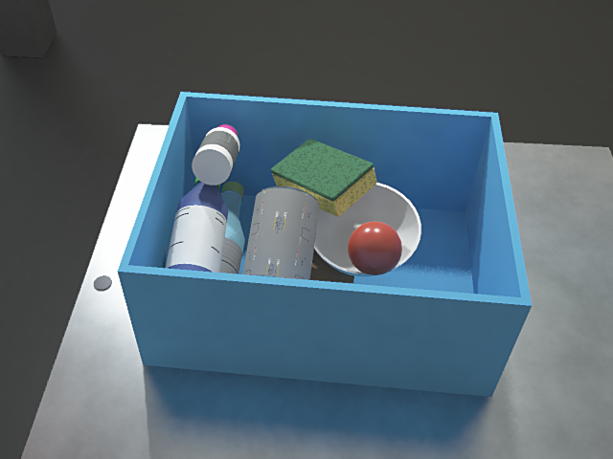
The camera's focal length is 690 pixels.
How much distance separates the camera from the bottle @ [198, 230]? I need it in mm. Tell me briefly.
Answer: Close to 760 mm.
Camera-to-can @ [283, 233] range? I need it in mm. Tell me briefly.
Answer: It's roughly 735 mm from the lens.
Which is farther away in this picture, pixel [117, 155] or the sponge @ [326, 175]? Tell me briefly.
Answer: It would be pixel [117, 155].
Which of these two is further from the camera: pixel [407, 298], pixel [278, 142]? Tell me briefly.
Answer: That would be pixel [278, 142].
